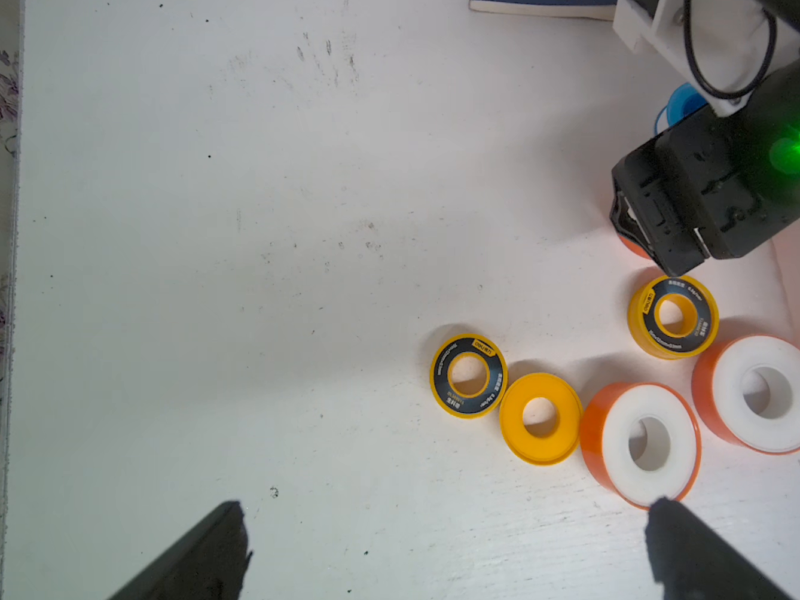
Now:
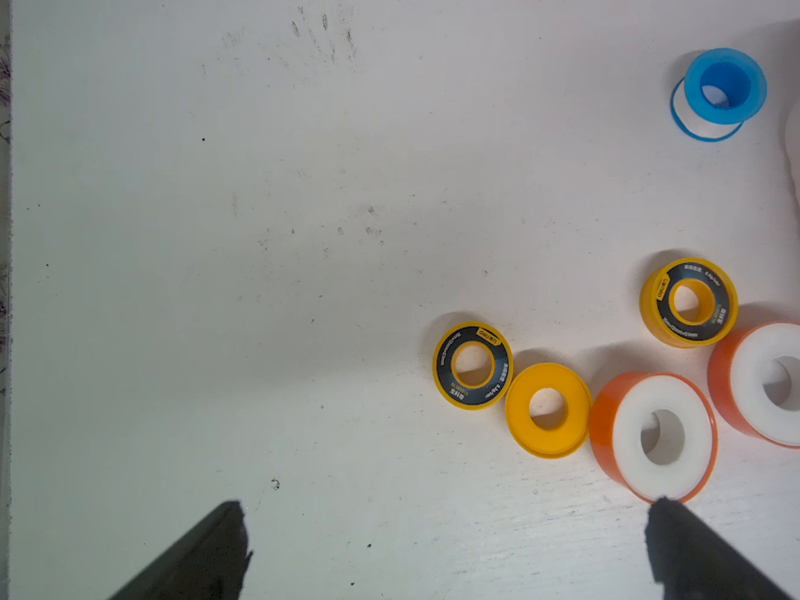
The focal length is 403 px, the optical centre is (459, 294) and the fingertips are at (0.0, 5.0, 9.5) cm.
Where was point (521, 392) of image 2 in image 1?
[515, 401]
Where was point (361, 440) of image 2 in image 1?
[359, 448]
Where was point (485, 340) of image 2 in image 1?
[481, 351]
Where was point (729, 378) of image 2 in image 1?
[712, 388]
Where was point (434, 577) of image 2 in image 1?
[430, 584]
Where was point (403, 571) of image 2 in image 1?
[399, 578]
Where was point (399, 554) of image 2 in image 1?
[395, 561]
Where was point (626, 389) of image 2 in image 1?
[614, 398]
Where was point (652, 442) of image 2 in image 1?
[640, 449]
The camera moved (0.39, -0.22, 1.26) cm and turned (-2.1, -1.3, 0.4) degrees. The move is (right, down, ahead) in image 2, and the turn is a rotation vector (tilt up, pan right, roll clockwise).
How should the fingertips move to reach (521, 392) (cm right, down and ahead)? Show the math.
Match in image 1: (515, 401)
Lens distortion: small
Corrected for the turn = (515, 401) rotated by (2.1, 1.3, -0.4) degrees = (524, 385)
Parallax in y = 385 − 392 = -7 px, too small to triangulate
Estimated depth ≈ 26.1 cm
Right of the camera ≈ 4.0 cm
Down from the camera ≈ 5.9 cm
From the fingertips = (right, down, depth) − fingertips = (4.0, 5.9, 26.1) − (0.0, 5.0, 9.5) = (4.0, 0.9, 16.6) cm
If I closed now, would that point be between the fingertips? no
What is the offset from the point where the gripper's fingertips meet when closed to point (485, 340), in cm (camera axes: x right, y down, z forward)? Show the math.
Match in image 1: (481, 351)
Lens distortion: small
Corrected for the turn = (481, 351) rotated by (2.1, 1.3, -0.4) degrees = (490, 336)
Parallax in x = 490 − 485 = 5 px, too small to triangulate
Estimated depth ≈ 26.5 cm
Right of the camera = (x − centre x) × depth / focal length = (485 − 459) × 26.5 / 403 = 1.7 cm
Down from the camera = (y − centre y) × depth / focal length = (340 − 294) × 26.5 / 403 = 3.0 cm
From the fingertips = (right, down, depth) − fingertips = (1.7, 3.0, 26.5) − (0.0, 5.0, 9.5) = (1.7, -2.0, 17.0) cm
If I closed now, would that point be between the fingertips? no
